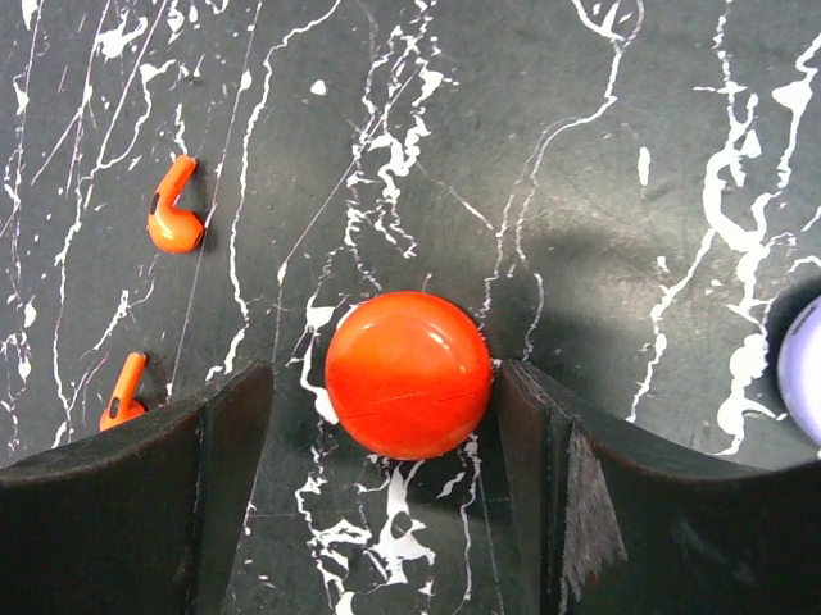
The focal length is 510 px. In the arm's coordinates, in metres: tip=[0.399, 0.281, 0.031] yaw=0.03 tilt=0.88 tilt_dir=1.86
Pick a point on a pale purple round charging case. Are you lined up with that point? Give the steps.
Pale purple round charging case: pixel (799, 358)
Going straight down, the gripper lands at: (383, 369)
Error right in the image ≈ 0.107 m
Error up in the image ≈ 0.007 m
Image right, in the arm's axes = (cos(yaw), sin(yaw)) = (cos(0.03), sin(0.03)) = (1.000, 0.030)
Image up, in the arm's axes = (-sin(yaw), cos(yaw)) = (-0.030, 1.000)
Move = error right × image right + error up × image up = 0.107 × (1.000, 0.030) + 0.007 × (-0.030, 1.000) = (0.107, 0.010) m
Target = tip + move = (0.399, 0.281) + (0.107, 0.010) = (0.506, 0.291) m
Distance to move = √(0.107² + 0.010²) = 0.107 m
Lined up (within 0.02 m)? 0.107 ≥ 0.02, so no
